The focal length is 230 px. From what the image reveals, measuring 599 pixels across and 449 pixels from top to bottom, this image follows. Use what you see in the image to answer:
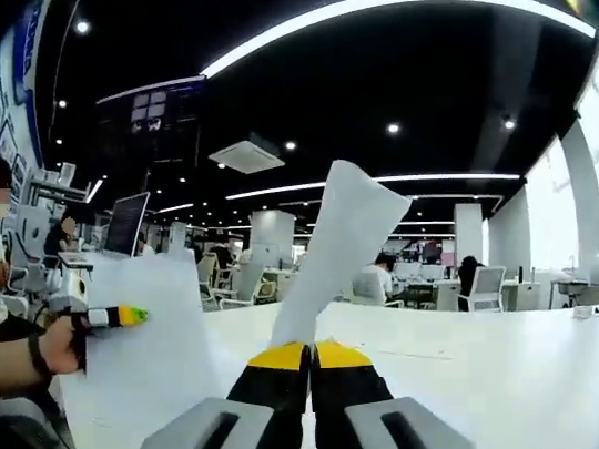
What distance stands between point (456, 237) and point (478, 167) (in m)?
2.073

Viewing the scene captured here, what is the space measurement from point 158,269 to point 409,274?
12.287ft

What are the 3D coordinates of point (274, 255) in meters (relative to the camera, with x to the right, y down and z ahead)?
(-0.586, 0.723, 5.417)

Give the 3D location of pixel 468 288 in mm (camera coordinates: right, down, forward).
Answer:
(1971, 726, 2128)

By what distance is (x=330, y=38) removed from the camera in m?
1.669

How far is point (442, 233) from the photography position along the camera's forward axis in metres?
5.055

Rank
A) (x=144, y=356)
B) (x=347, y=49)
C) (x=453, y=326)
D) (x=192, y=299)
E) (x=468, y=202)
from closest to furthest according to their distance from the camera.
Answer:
(x=144, y=356) < (x=192, y=299) < (x=453, y=326) < (x=347, y=49) < (x=468, y=202)

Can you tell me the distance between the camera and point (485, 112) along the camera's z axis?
1.960m

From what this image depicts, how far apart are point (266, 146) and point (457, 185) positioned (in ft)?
13.493

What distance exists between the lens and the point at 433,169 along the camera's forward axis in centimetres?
378.0

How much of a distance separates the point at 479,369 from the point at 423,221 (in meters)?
5.665

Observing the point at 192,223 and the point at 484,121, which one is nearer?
the point at 484,121

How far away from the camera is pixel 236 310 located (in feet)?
2.614

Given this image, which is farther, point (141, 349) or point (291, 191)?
point (291, 191)

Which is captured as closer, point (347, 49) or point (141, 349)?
point (141, 349)

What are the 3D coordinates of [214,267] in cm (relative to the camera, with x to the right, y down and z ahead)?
(-118.3, 58.9, 306.2)

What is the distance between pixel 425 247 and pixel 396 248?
74.1 centimetres

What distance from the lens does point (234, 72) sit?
2.182m

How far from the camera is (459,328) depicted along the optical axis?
0.570 m

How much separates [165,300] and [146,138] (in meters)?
0.729

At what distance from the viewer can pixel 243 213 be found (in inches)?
224.73

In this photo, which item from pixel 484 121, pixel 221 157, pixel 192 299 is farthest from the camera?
pixel 221 157

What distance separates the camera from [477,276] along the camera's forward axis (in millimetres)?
1867
